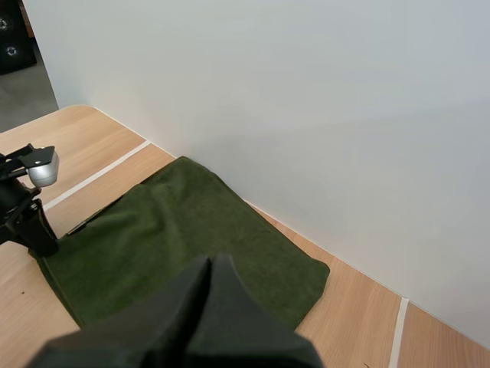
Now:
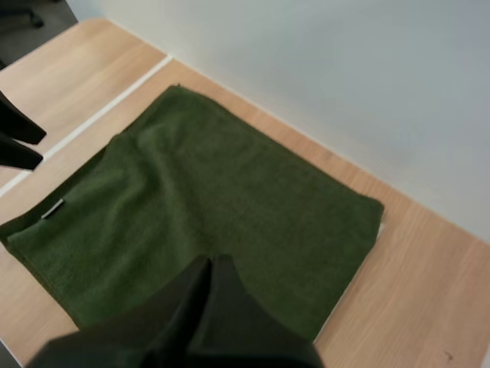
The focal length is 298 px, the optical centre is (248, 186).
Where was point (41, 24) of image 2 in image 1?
out of view
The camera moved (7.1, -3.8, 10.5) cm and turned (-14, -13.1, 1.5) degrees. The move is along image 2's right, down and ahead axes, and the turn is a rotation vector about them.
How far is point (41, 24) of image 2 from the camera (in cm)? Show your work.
In image 1: out of view, so can't triangulate
Depth by eye ≈ 170.7 cm
